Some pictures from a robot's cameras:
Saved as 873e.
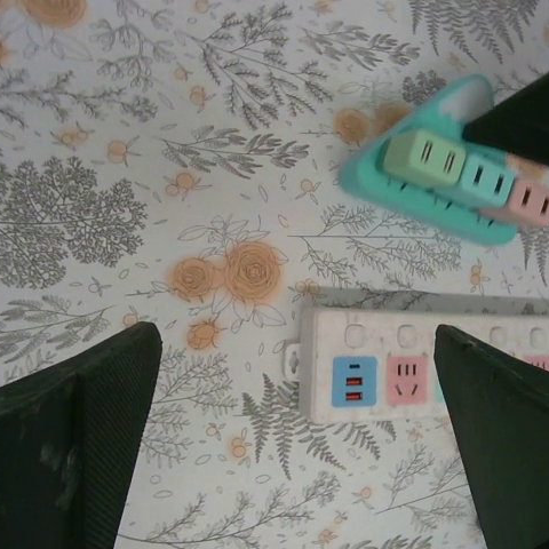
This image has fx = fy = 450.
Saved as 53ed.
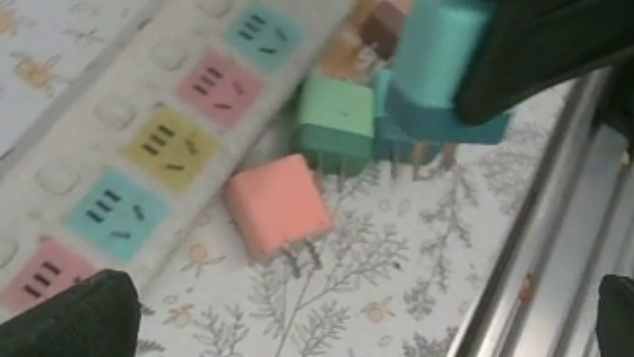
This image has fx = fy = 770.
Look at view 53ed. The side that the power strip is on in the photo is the left.
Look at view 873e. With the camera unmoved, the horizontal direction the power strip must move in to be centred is left.
